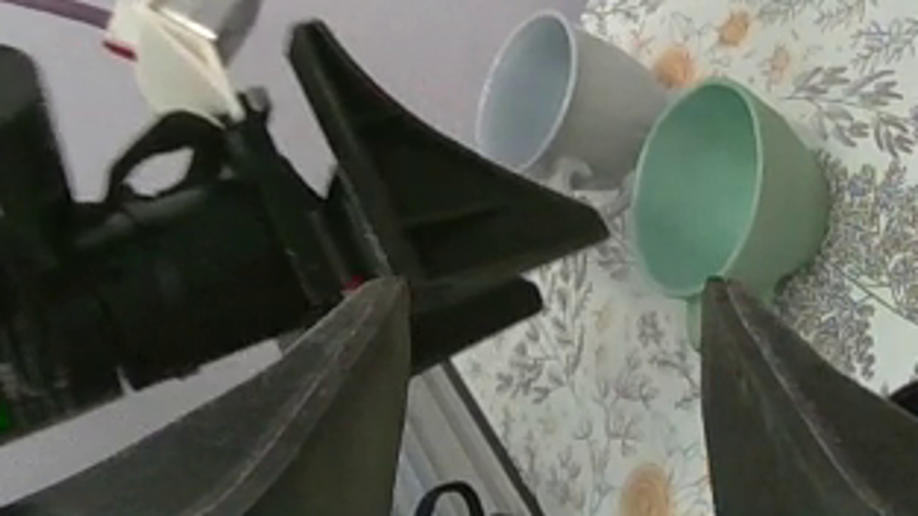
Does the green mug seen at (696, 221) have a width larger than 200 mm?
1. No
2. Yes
1
